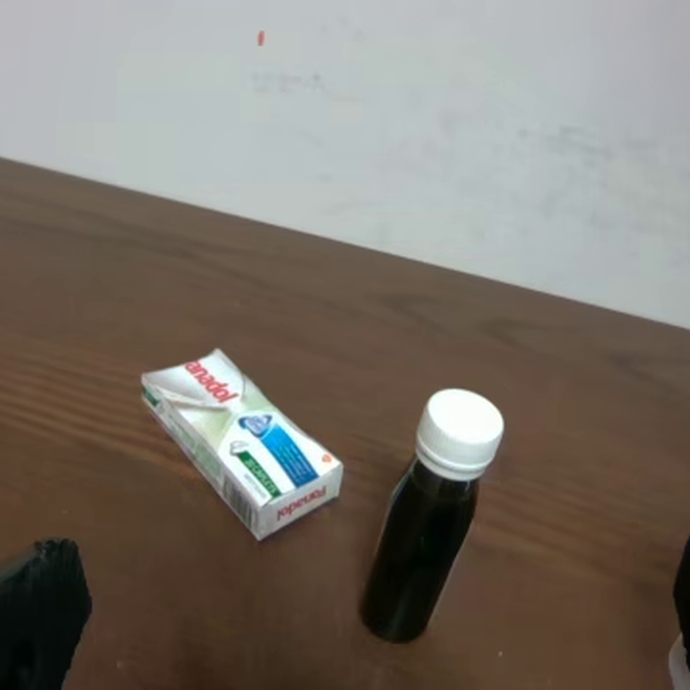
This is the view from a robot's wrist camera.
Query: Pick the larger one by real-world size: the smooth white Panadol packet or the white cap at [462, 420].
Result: the smooth white Panadol packet
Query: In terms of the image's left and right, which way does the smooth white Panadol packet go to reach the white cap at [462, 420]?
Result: right
